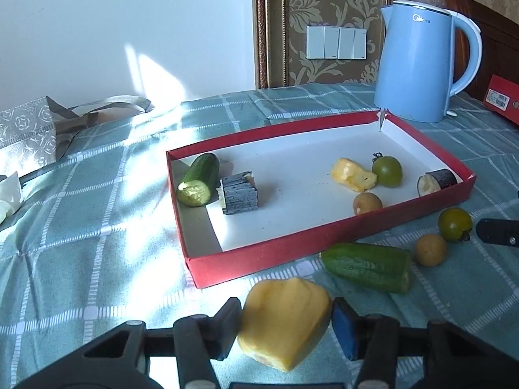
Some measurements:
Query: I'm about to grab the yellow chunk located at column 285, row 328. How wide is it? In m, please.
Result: About 0.040 meters, judging by the image.
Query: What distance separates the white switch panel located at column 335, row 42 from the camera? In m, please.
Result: 0.636 meters from the camera.
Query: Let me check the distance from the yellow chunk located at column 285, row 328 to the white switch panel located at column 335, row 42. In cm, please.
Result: Approximately 74.1 centimeters.
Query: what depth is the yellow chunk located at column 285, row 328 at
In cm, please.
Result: 13.0 centimeters from the camera.
